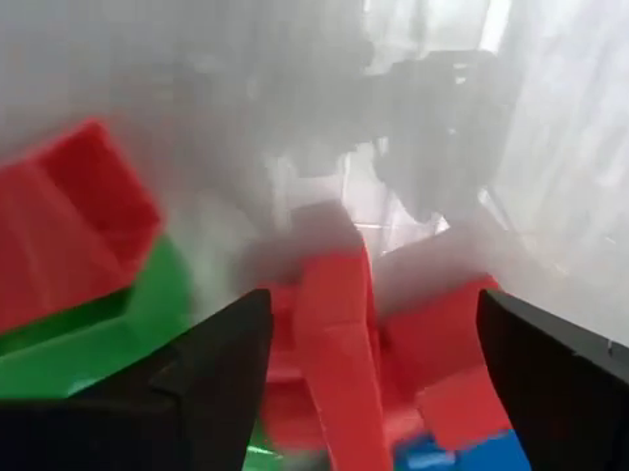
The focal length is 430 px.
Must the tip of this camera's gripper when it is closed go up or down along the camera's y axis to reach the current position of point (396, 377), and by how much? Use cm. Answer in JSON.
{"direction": "down", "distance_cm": 2.3}

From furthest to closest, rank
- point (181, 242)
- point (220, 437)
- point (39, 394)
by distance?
point (181, 242), point (39, 394), point (220, 437)

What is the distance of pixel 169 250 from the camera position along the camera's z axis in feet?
0.403

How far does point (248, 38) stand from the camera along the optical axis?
0.325 feet

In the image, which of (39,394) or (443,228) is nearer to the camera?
(39,394)

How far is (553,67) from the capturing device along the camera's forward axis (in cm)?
10.4

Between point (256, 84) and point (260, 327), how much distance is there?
2.31 inches

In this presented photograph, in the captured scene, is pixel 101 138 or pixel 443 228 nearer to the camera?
pixel 101 138

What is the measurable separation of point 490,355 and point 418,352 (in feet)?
0.082

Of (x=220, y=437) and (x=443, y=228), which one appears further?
(x=443, y=228)

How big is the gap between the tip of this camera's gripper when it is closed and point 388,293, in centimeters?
2.8

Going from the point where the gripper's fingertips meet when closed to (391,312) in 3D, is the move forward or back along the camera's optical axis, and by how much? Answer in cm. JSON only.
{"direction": "forward", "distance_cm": 3.1}

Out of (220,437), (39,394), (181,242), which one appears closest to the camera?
(220,437)

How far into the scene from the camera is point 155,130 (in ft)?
0.358

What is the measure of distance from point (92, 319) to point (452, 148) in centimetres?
9.9

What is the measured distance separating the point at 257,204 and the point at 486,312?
6.8 centimetres

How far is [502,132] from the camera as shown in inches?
4.43

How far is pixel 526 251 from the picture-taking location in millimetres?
133

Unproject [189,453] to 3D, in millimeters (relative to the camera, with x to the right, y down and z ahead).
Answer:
(-17, 31, 60)

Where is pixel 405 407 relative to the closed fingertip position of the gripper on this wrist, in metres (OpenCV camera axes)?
(0.008, 0.030, 0.008)

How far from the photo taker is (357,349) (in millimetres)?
97

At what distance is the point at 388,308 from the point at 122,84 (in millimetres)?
99

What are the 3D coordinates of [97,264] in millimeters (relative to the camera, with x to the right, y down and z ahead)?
(-44, 6, 89)

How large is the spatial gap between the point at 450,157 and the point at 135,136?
0.083 m

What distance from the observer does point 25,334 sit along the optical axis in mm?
95

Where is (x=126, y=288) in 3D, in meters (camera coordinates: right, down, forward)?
(-0.042, 0.012, 0.098)

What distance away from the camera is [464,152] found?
0.115m
